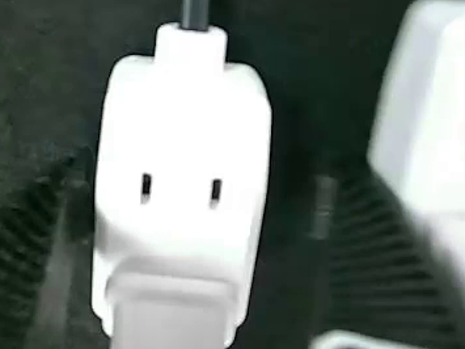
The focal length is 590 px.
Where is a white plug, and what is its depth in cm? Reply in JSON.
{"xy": [185, 130], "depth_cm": 9.8}
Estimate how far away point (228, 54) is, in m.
0.12
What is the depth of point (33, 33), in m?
0.11
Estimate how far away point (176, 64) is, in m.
0.10
